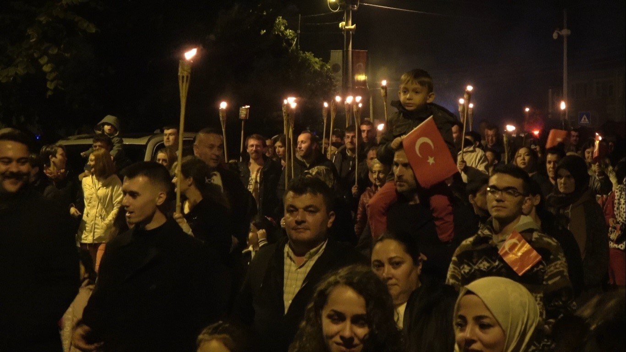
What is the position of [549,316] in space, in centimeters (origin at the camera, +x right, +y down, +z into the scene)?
(137, 82, 534)

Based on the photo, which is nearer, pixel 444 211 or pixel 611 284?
pixel 444 211

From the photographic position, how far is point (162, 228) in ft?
18.0

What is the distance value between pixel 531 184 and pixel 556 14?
4547 centimetres

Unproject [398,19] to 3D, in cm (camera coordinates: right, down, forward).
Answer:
(561, -1019, 6025)

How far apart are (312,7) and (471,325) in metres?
33.9

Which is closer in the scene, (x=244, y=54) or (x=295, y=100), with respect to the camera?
(x=295, y=100)

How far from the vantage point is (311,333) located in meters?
4.14

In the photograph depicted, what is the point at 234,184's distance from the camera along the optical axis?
8.78m

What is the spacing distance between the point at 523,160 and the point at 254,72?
53.6ft

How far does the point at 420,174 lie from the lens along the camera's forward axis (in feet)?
20.1

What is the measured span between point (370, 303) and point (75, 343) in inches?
93.5

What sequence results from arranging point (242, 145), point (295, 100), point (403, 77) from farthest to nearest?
point (242, 145), point (295, 100), point (403, 77)

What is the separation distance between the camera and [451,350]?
15.3 ft

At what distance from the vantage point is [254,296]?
5.21 metres

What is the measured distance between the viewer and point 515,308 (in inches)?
159

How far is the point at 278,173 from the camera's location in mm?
12570

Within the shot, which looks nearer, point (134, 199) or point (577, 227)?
point (134, 199)

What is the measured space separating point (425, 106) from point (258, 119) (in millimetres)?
21660

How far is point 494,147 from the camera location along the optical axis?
15.0m

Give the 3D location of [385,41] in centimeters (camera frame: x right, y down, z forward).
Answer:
(470, -873, 5969)

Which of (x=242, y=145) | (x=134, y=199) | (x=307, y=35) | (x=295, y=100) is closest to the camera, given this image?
(x=134, y=199)

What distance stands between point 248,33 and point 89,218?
16234 mm
